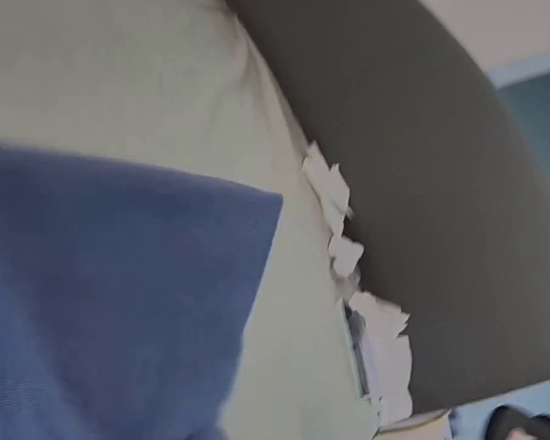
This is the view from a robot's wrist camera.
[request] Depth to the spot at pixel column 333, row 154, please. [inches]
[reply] 31.7 inches
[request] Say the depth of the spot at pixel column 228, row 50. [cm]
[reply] 57.8 centimetres
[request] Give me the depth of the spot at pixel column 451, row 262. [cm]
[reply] 63.6 centimetres
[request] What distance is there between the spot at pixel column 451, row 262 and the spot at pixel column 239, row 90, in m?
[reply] 0.486 metres
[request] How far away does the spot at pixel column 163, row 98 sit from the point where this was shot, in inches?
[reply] 10.3 inches
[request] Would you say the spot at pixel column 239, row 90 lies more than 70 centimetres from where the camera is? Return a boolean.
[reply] False
